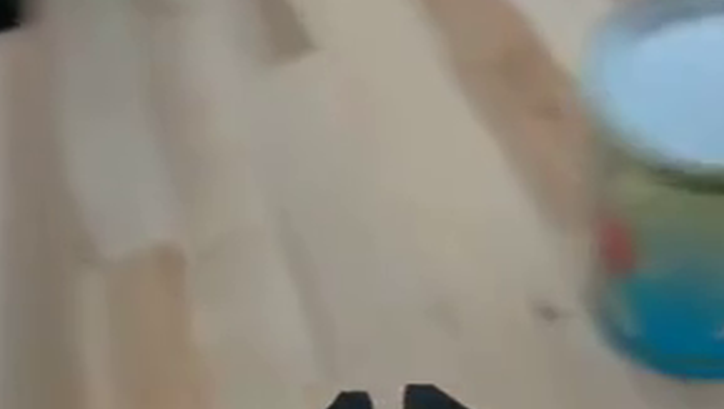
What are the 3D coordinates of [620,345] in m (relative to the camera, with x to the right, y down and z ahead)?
(0.082, 0.045, 0.263)

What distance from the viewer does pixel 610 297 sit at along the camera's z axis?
0.832 feet

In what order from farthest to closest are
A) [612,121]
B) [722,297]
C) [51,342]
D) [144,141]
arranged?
[144,141] → [51,342] → [722,297] → [612,121]

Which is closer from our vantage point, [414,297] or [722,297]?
[722,297]

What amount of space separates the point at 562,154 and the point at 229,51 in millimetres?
177

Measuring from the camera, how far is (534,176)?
317 mm

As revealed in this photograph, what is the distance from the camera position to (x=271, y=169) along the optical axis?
1.151ft

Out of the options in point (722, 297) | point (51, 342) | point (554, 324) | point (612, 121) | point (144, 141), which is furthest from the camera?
point (144, 141)

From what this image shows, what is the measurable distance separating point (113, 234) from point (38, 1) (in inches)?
8.18

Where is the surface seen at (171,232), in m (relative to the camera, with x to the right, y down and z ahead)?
(-0.081, 0.012, 0.340)

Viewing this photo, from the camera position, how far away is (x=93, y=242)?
1.138 ft

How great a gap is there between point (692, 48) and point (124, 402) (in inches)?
8.60

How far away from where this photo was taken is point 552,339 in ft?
0.89

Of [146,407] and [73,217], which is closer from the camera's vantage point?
[146,407]

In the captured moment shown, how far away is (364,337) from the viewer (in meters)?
0.29

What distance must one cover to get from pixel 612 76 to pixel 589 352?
0.10 m

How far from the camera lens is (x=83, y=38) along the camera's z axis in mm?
447

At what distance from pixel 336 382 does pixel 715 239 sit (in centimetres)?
13.2

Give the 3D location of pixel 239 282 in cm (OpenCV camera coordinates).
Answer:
(-4.9, 3.1, 31.5)

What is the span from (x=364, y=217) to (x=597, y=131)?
0.428ft

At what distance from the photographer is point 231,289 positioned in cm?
31.4

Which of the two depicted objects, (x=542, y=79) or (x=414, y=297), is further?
(x=542, y=79)

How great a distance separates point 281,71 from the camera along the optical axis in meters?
0.39
